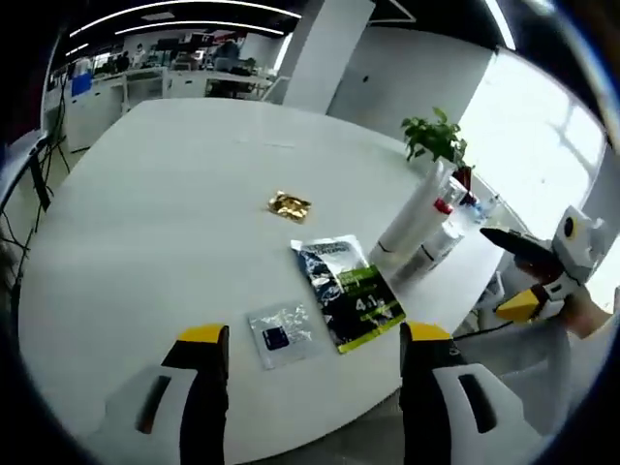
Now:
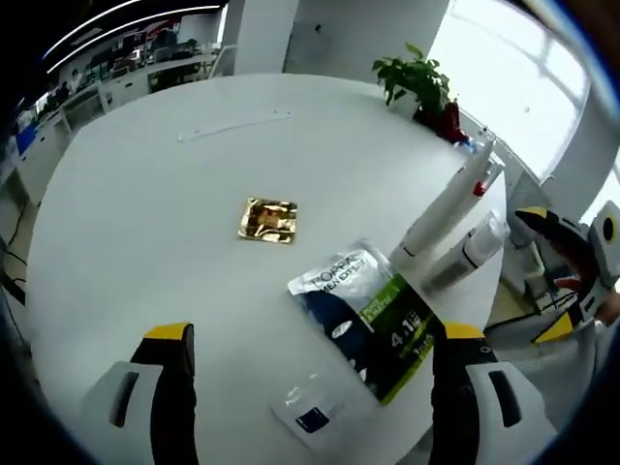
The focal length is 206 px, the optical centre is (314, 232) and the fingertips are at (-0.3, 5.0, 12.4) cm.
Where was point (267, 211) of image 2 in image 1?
[289, 201]
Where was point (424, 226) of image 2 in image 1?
[395, 225]
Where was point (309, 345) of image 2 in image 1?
[294, 285]
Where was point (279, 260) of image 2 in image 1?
[289, 230]
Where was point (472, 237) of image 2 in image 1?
[430, 237]
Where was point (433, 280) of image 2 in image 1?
[399, 273]
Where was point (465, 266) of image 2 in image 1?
[423, 259]
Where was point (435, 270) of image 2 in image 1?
[402, 266]
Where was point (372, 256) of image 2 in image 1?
[354, 246]
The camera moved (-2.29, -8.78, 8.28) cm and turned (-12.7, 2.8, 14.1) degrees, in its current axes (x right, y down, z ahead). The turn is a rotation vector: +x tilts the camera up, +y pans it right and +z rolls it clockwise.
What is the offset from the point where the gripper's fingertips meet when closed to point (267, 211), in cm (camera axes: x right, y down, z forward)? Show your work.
Match in image 1: (289, 201)
Lens distortion: small
Without the rotation = (289, 201) rotated by (12.7, -2.8, -14.1) degrees = (264, 161)
Parallax in y = 161 − 211 = -50 px
Pixels from centre = 161 − 232 = -71 px
Depth = (focal length × move down − pixels from centre × move ahead) ÷ parallax = (206 × (-8.78) − (-71) × 8.28) ÷ (-50) = (-1808.68 − (-587.88)) ÷ (-50) = -1220.8 ÷ (-50) = 24.4 cm
Right of the camera = (x − centre x) × depth ÷ focal length = (267 − 314) × 24.4 ÷ 206 = -5.6 cm
Down from the camera = (y − centre y) × depth ÷ focal length = (211 − 232) × 24.4 ÷ 206 = -2.5 cm
From the fingertips = (right, down, depth) − fingertips = (-5.6, -2.5, 24.4) − (-0.3, 5.0, 12.4) = (-5.3, -7.5, 12.0) cm
Would closing now pinch that exact spot? no
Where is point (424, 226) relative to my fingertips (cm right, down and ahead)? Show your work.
Match in image 1: (395, 225)
Lens distortion: small
Without the rotation = (395, 225) rotated by (12.7, -2.8, -14.1) degrees = (377, 160)
Parallax in y = 160 − 226 = -66 px
Pixels from centre = 160 − 232 = -72 px
Depth = (focal length × move down − pixels from centre × move ahead) ÷ parallax = (206 × (-8.78) − (-72) × 8.28) ÷ (-66) = (-1808.68 − (-596.16)) ÷ (-66) = -1212.52 ÷ (-66) = 18.4 cm
Right of the camera ≈ 11.1 cm
Down from the camera ≈ -0.6 cm
From the fingertips = (right, down, depth) − fingertips = (11.1, -0.6, 18.4) − (-0.3, 5.0, 12.4) = (11.4, -5.6, 6.0) cm
Would closing now pinch that exact spot? no
